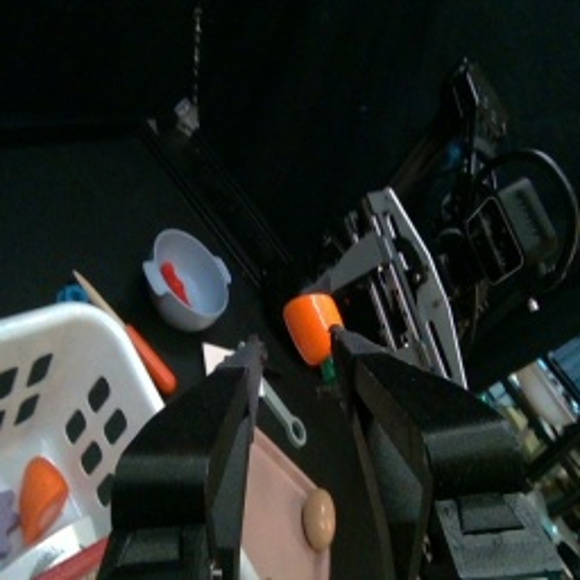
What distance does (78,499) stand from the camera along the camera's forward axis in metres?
0.29

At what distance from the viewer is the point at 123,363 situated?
27.1cm

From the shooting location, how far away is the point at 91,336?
26.7 cm

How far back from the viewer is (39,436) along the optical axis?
290 mm

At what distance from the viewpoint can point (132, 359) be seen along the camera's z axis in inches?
10.67

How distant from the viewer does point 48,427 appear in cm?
29.0

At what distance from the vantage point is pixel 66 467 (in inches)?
11.45
